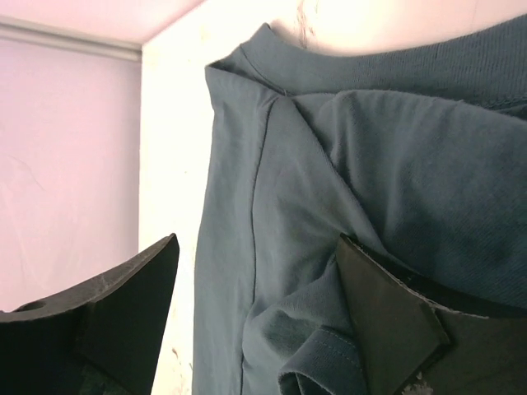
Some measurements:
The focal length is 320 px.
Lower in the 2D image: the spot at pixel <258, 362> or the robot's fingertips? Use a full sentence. The spot at pixel <258, 362> is lower in the 2D image.
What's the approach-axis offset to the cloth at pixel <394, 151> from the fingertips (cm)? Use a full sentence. Ignoring sideways offset, the cloth at pixel <394, 151> is ahead of the fingertips along the gripper's pointing direction by 0.7 centimeters.
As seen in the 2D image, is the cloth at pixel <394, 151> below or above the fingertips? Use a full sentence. The cloth at pixel <394, 151> appears above the fingertips in the 2D image.
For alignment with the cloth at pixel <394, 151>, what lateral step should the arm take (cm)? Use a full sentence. I need to move sideways to line up with the cloth at pixel <394, 151>, and the move is 5.0 centimeters right.
